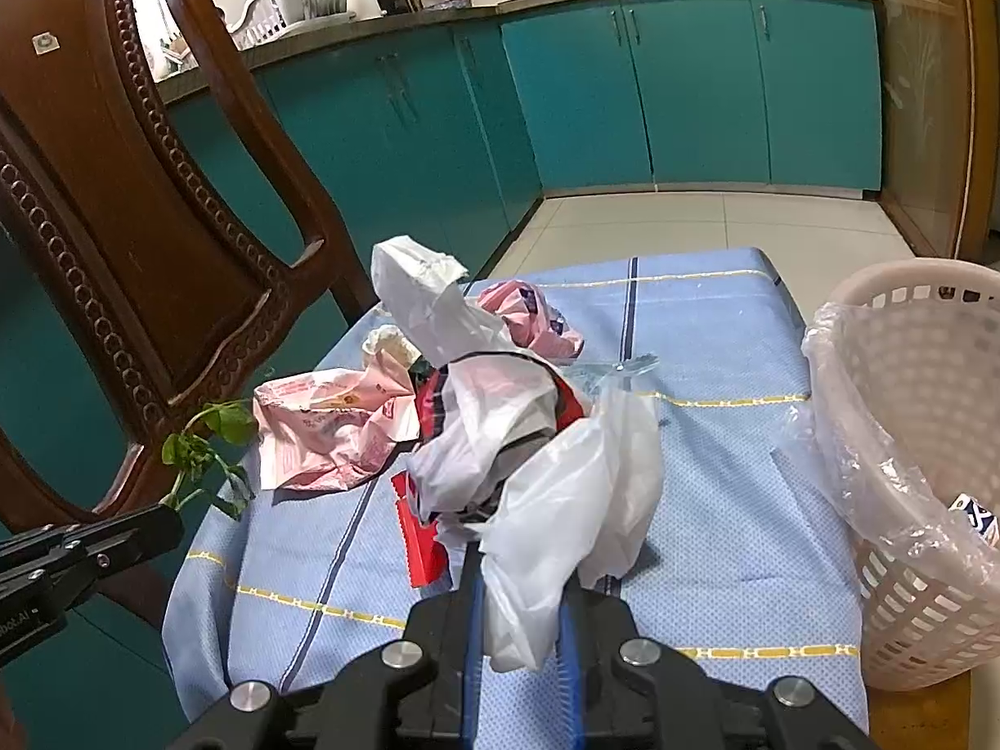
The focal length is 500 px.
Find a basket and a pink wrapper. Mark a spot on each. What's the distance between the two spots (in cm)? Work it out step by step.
Basket: at (944, 433), depth ≈ 30.9 cm
Pink wrapper: at (540, 329), depth ≈ 34.5 cm
Difference in the image plane ≈ 34.5 cm
Depth difference = 34.5 − 30.9 = 3.6 cm
Total distance = √(difference in the image plane² + depth difference²) = √(34.5² + 3.6²) = 34.7 cm
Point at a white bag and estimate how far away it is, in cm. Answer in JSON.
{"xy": [580, 503], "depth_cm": 10.7}
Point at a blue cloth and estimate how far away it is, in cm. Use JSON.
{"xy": [744, 580], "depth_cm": 21.4}
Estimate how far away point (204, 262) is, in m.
0.34
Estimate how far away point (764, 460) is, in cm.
25.3
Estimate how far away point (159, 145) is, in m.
0.28
